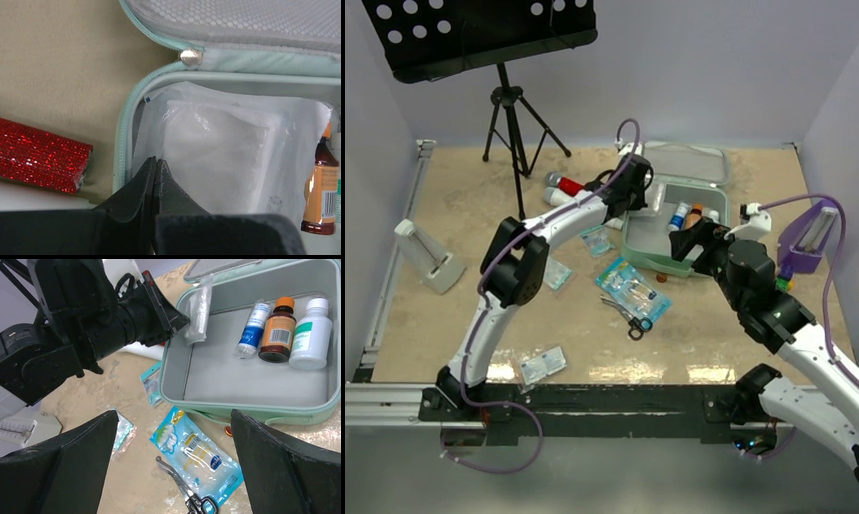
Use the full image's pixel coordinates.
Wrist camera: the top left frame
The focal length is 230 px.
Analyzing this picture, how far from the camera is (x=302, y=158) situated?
0.625 feet

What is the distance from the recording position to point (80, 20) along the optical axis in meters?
0.200

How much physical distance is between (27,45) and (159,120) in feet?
0.424

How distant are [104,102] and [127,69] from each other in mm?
36

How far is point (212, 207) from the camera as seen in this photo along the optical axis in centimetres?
18.3

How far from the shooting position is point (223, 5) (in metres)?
0.145

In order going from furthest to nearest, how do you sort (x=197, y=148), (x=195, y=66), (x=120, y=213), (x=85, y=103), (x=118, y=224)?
(x=85, y=103) → (x=197, y=148) → (x=195, y=66) → (x=120, y=213) → (x=118, y=224)

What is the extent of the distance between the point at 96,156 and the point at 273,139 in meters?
0.146

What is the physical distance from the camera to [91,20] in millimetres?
202

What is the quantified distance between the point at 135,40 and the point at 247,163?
0.473 ft

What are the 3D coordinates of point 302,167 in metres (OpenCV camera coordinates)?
(0.108, 0.033, 0.192)

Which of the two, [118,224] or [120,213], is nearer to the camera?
[118,224]

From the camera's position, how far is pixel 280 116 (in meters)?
0.183

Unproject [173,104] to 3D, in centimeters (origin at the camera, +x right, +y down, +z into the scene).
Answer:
(0.2, -1.6, 16.5)

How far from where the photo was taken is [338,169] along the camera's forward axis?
0.663ft

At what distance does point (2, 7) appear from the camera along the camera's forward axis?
18.5 cm

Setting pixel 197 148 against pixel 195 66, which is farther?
pixel 197 148
